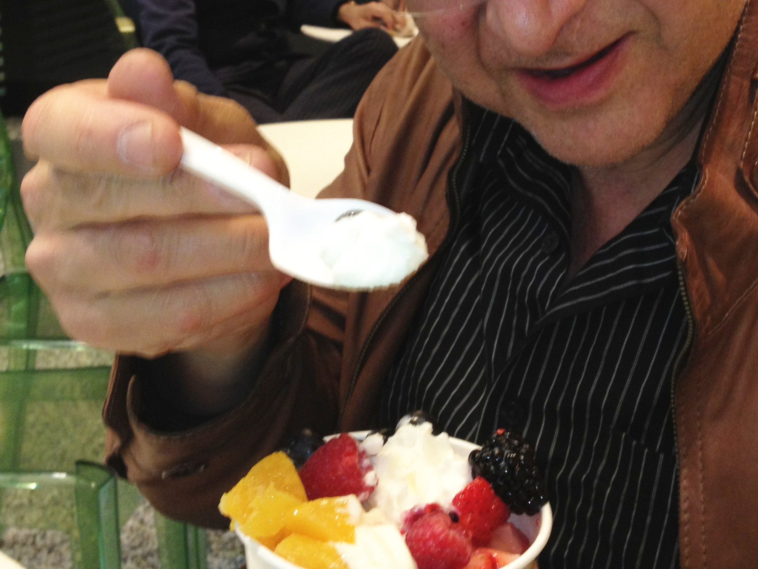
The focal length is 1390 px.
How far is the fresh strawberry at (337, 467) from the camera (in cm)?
43.8
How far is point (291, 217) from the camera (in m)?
0.42
